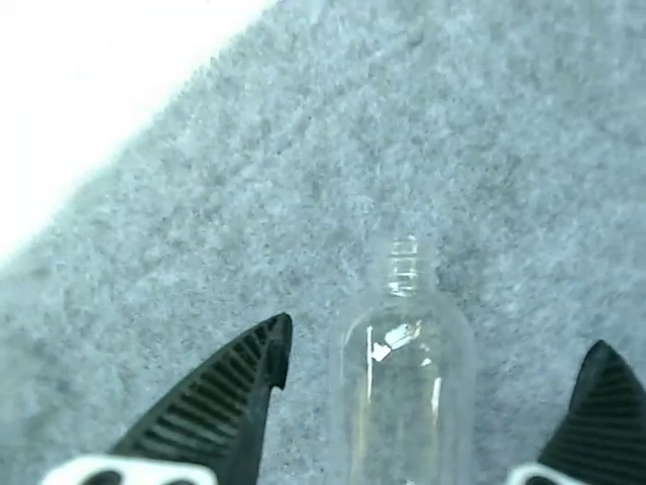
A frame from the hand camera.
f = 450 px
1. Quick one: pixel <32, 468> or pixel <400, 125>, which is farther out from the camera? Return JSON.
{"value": "pixel <32, 468>"}
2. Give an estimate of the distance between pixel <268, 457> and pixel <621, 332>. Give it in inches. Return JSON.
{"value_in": 4.8}
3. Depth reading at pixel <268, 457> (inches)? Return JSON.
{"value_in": 6.2}
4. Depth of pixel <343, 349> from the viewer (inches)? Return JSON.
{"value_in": 6.0}
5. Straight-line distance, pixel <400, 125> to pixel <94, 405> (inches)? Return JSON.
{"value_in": 5.5}
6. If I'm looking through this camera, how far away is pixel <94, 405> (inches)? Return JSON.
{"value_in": 6.3}
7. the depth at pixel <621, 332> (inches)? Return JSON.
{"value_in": 5.7}
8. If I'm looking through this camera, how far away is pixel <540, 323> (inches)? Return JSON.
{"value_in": 5.7}
